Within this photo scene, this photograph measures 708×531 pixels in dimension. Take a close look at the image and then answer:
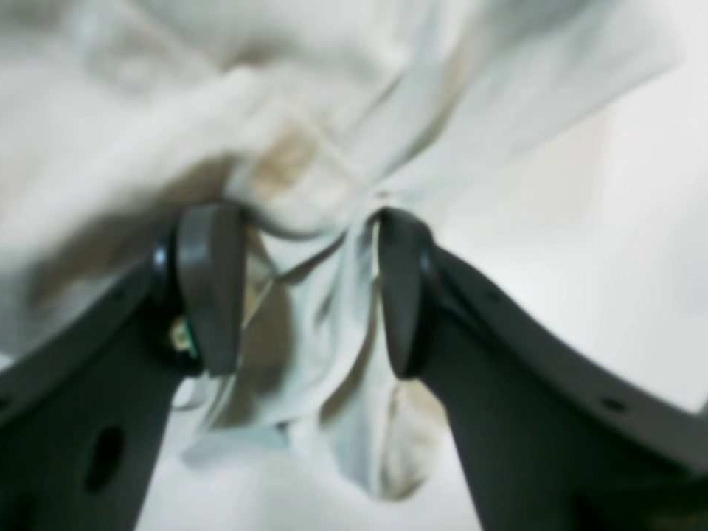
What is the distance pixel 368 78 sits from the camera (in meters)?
0.105

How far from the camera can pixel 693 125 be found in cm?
16.2

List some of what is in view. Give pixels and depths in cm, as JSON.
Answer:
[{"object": "t-shirt", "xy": [310, 310], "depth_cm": 11.8}]

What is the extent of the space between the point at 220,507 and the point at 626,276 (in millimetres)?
188

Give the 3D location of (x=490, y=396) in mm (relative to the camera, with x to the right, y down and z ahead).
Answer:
(24, 23, 74)

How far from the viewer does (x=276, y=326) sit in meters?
0.118

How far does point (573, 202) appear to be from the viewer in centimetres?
15.8

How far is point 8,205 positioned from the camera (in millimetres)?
87

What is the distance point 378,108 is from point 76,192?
7.9 centimetres

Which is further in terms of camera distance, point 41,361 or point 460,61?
point 460,61

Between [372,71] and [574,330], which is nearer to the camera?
[372,71]

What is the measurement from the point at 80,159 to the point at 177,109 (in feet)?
0.086

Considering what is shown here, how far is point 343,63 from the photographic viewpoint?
10.2 centimetres

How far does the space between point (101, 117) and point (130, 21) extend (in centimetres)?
2.3

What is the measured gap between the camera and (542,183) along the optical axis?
152mm

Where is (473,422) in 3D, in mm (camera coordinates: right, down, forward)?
(22, 30, 80)

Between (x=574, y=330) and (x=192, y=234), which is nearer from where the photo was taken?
(x=192, y=234)

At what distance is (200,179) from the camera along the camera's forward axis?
98mm
